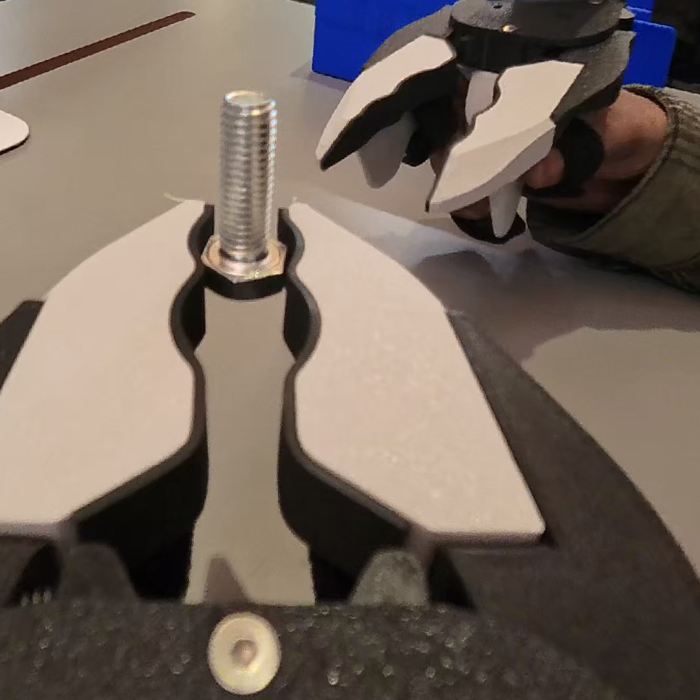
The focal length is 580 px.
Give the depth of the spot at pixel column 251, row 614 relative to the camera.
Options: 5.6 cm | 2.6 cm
5.6 cm
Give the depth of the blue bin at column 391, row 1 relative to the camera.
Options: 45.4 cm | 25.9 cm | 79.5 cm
45.4 cm
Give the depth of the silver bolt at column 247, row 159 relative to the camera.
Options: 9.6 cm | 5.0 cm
9.6 cm
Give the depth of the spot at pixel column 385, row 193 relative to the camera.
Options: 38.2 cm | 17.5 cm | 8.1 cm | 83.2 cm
38.2 cm
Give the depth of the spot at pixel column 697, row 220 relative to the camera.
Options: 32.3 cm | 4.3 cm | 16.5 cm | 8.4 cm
32.3 cm
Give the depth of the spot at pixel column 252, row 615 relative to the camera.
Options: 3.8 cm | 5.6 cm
5.6 cm
